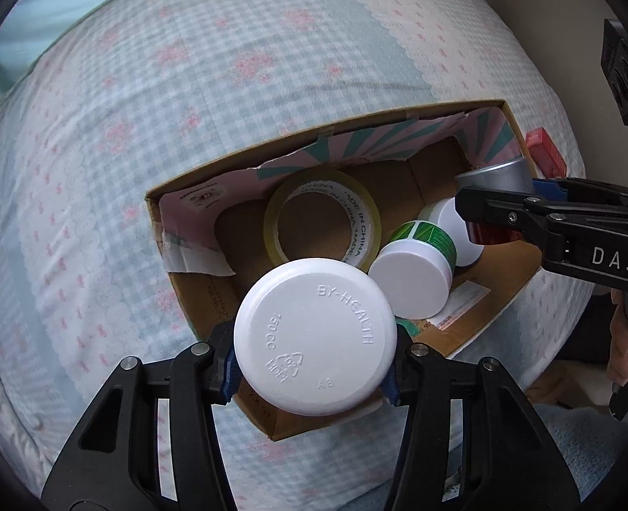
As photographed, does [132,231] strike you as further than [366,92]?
No

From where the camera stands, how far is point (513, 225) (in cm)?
8.9

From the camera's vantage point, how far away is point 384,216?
0.784 feet

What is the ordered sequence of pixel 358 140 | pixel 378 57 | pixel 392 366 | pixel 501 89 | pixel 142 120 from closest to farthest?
pixel 392 366 → pixel 358 140 → pixel 142 120 → pixel 378 57 → pixel 501 89

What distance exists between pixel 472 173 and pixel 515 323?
1.015 feet

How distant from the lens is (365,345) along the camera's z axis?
0.077 m

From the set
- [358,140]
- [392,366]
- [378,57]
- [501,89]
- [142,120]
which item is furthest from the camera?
[501,89]

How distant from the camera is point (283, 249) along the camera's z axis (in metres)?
0.223

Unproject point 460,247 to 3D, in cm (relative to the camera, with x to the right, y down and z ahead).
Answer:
(14.0, -0.5, 21.1)

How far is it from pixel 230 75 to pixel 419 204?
24.5 cm

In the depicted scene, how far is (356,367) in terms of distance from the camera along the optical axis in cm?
7.5

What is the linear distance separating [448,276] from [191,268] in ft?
0.585

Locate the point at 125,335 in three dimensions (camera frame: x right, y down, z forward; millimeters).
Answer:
(-198, 89, 201)

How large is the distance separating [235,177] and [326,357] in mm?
112

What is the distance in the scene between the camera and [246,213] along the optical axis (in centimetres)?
21.1

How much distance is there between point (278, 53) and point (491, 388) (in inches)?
12.68

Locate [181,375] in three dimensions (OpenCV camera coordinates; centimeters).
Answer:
(-4.0, 3.7, 6.3)

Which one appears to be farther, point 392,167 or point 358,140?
point 392,167

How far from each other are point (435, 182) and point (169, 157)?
279 mm

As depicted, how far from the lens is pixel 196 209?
162 mm

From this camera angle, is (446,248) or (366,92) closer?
(446,248)

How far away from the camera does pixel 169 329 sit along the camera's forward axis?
21.1 cm

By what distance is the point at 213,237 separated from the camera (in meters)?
0.195
